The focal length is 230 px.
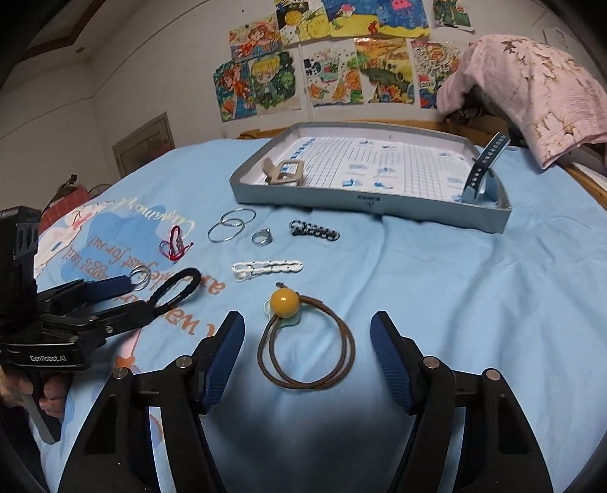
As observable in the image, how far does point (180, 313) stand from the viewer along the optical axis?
5.89 inches

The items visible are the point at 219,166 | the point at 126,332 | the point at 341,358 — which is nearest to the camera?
the point at 341,358

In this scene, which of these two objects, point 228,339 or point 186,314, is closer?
point 228,339

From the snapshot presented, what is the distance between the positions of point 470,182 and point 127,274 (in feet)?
1.264

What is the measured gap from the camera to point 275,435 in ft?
0.284

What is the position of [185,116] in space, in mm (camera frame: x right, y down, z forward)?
(-798, -935, 1201)

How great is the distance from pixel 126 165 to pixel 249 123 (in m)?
1.426

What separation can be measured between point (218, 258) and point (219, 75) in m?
1.379

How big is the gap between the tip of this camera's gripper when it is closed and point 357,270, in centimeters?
6.7

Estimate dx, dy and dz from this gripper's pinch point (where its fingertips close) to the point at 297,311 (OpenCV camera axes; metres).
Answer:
(-0.006, -0.003, 0.012)

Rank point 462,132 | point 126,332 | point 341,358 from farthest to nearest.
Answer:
point 462,132 → point 126,332 → point 341,358

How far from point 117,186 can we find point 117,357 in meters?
0.512

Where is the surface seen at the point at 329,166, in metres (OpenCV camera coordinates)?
(0.035, -0.135, 0.329)

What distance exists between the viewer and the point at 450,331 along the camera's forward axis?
0.358 feet

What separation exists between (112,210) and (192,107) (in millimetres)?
1301

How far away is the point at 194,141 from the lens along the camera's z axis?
1.303m

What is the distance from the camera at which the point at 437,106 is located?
0.818m

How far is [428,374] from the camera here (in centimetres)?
6.6

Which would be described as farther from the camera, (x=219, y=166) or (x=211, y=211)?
(x=219, y=166)

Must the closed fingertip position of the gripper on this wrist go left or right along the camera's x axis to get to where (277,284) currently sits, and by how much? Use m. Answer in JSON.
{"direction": "left", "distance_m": 0.021}

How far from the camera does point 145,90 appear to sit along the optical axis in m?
1.105

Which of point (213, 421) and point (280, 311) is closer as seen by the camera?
point (213, 421)

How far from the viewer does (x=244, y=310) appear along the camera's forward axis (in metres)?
0.150

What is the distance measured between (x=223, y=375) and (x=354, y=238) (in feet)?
0.544

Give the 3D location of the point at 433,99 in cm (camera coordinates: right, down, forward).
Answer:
(61.4, -75.8, 80.6)

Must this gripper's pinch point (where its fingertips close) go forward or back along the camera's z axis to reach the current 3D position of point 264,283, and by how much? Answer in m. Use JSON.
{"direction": "forward", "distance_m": 0.046}

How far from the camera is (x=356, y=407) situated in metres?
0.091
